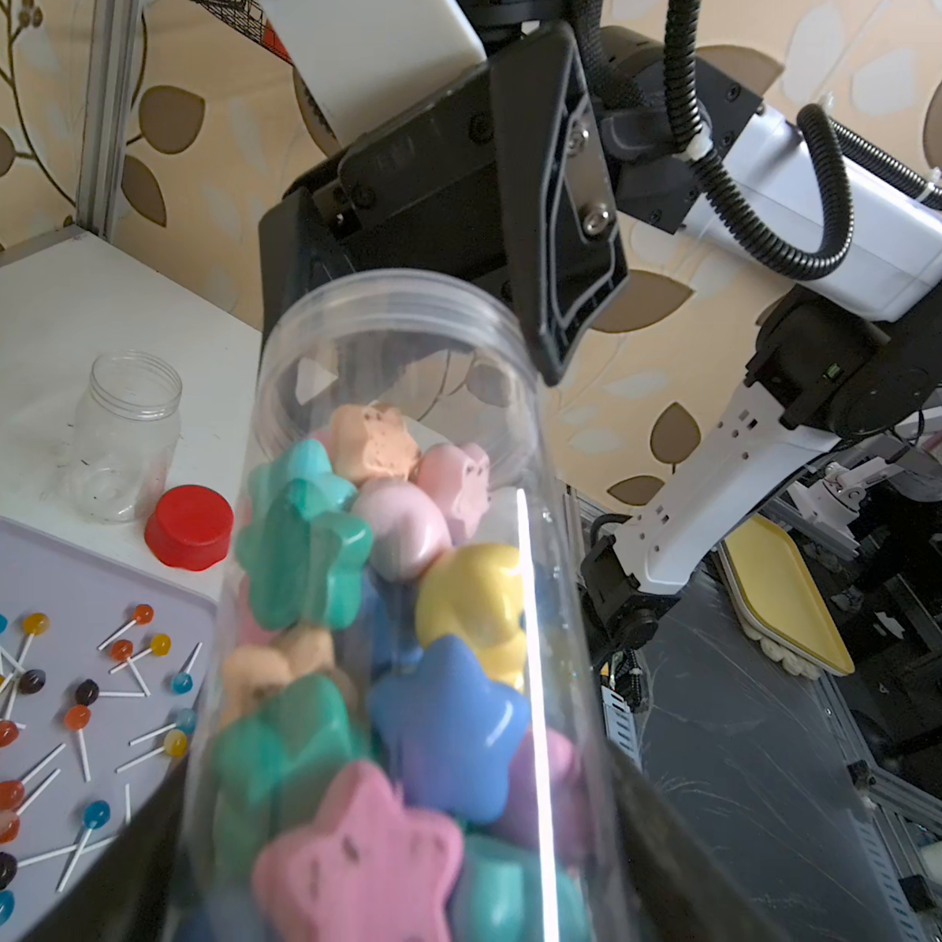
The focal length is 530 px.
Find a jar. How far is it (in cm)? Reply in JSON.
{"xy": [124, 437], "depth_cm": 39.5}
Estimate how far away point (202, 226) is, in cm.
75.2
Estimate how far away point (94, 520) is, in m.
0.45
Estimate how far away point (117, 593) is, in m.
0.41
